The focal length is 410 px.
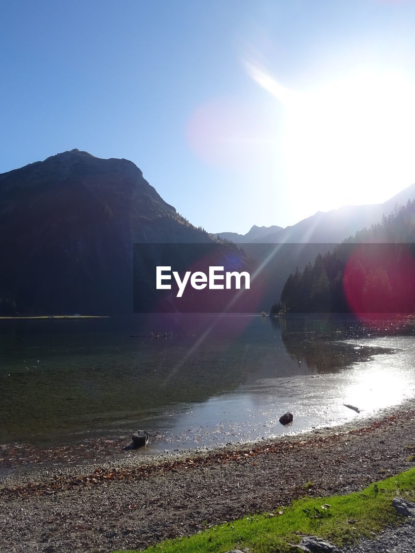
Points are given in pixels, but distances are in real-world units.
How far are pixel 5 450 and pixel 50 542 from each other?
14.9 m

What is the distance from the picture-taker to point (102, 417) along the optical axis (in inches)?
1274

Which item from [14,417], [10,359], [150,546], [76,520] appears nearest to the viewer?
[150,546]

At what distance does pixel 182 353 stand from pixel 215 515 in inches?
2305

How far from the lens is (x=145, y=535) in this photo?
12.7 metres

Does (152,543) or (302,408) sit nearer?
(152,543)

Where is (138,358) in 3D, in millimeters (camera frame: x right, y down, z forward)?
(-11013, 13339, 65836)

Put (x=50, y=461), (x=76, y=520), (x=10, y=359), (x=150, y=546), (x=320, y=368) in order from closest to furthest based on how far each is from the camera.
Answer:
(x=150, y=546) < (x=76, y=520) < (x=50, y=461) < (x=320, y=368) < (x=10, y=359)

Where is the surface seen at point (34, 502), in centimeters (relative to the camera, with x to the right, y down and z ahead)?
(-712, 936, 1679)

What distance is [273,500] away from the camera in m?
14.5

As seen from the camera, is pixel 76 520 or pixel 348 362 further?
pixel 348 362

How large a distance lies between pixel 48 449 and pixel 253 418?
14737 mm

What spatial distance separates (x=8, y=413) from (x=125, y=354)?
3761cm

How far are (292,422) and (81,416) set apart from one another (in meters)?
16.5

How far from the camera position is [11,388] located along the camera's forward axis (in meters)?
43.7

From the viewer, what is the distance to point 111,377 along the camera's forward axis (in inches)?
1944

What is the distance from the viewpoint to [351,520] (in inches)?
432

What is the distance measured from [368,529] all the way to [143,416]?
24155mm

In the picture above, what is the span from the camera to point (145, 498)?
16412mm

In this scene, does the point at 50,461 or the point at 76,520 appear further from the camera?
the point at 50,461

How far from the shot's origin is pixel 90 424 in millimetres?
30351

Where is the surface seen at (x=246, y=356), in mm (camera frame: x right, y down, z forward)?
(6391, 13158, 66663)

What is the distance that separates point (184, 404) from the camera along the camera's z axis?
36.0m
